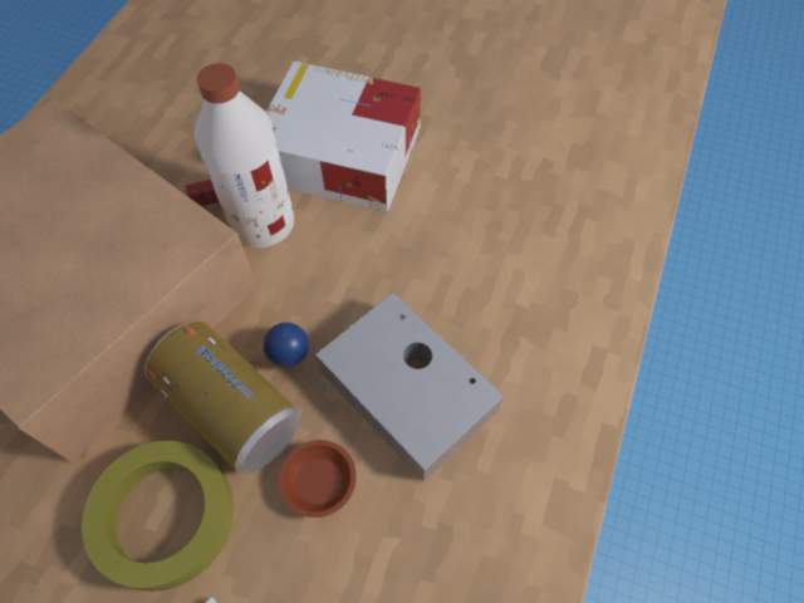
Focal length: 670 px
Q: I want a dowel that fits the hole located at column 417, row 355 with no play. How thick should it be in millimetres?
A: 25
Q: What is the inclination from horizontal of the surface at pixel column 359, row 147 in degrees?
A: 0
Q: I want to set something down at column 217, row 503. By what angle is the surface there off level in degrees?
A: 0
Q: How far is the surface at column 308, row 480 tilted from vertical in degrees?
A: 90
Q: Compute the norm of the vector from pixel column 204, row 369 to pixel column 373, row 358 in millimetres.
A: 136
